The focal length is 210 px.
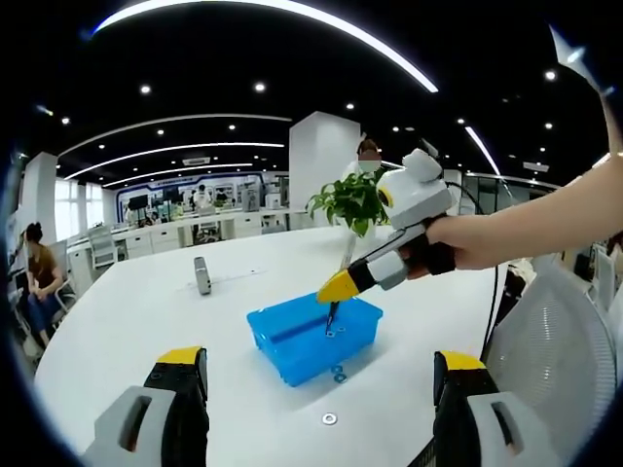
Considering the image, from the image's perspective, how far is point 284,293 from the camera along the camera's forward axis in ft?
1.519

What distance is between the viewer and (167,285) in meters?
0.467

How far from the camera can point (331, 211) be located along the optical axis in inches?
32.54

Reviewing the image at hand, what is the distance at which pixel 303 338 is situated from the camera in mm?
302

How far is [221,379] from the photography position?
0.674 ft

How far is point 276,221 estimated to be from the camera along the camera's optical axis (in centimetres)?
423.5

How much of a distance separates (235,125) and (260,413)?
15.105 feet

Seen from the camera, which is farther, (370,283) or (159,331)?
(159,331)

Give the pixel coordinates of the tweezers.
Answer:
(332, 313)

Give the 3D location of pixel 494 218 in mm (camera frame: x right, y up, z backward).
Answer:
(168, 33, -147)

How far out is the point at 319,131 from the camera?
108.54 inches

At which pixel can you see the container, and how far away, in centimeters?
(292,362), 19.4 centimeters

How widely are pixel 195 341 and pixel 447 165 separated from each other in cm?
651.4

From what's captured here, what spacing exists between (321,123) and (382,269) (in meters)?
3.239

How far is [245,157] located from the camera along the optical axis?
473.4cm

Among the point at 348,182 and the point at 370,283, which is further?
the point at 348,182

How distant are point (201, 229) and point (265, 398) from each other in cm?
528.1

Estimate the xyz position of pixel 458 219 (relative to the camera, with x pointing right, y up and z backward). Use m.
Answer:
(0.135, 0.032, -0.172)

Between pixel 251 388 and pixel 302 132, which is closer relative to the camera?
pixel 251 388
